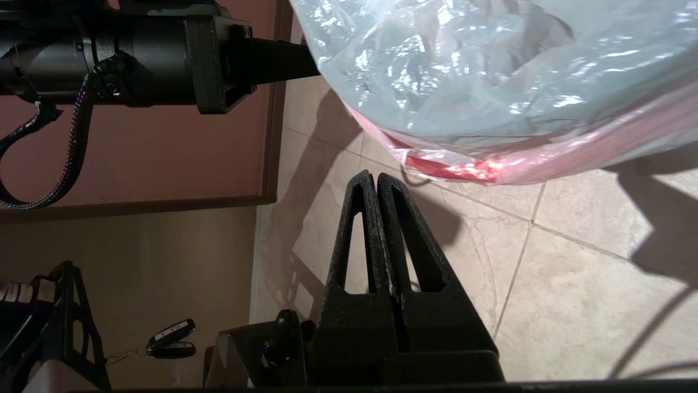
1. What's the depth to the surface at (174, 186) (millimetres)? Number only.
770
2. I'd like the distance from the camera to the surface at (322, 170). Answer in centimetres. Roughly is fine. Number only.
71
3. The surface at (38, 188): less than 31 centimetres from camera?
No.
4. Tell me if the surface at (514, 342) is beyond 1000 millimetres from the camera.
No.
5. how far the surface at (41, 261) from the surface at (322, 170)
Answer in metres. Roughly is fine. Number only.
0.66
